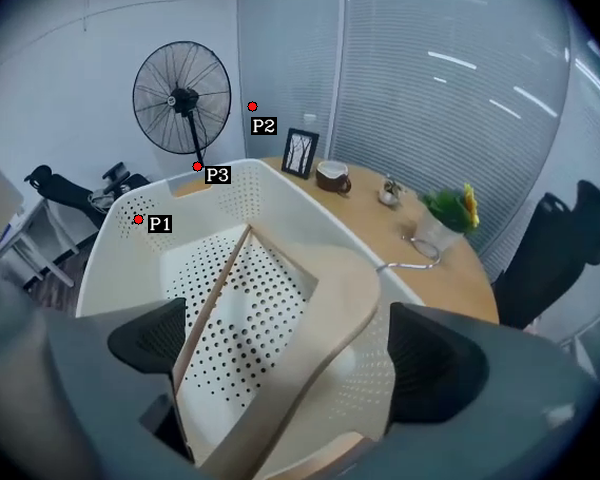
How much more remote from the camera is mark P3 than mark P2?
336 mm
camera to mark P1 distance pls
182 mm
